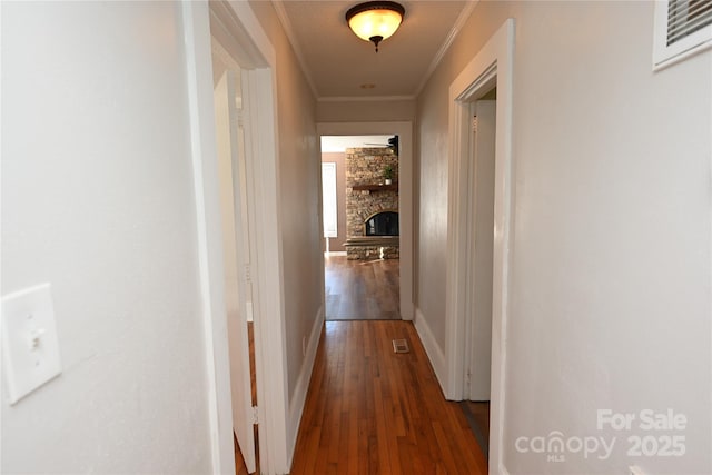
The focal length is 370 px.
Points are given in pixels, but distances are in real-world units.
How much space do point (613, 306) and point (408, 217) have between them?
323 cm

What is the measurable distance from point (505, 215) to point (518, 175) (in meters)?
0.18

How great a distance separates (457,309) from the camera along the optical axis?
247cm

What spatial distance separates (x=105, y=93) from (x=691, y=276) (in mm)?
1061

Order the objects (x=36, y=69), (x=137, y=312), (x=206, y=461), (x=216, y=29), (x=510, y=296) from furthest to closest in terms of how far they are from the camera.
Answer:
1. (x=510, y=296)
2. (x=216, y=29)
3. (x=206, y=461)
4. (x=137, y=312)
5. (x=36, y=69)

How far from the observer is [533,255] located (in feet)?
4.35

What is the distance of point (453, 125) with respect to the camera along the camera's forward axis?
2.40 meters

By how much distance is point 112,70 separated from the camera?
0.62m

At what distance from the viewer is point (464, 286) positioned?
2.45m

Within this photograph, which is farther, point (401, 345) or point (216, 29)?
point (401, 345)

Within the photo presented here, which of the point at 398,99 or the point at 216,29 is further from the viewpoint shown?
the point at 398,99

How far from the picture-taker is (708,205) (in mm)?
644

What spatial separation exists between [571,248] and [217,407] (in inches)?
42.9

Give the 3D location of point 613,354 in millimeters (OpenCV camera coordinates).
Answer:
(624, 283, 908)

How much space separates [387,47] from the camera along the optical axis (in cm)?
257

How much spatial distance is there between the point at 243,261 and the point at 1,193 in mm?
1413

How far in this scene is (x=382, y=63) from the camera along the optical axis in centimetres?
291

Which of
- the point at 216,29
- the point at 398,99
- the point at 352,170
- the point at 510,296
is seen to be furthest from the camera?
the point at 352,170

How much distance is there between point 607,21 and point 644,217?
482 mm

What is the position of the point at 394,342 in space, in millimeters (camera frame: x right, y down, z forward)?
(372, 1014, 3633)

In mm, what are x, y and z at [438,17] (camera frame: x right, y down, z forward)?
(465, -1237, 2104)

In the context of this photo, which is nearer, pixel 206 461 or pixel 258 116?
pixel 206 461

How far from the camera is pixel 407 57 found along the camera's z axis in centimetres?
278
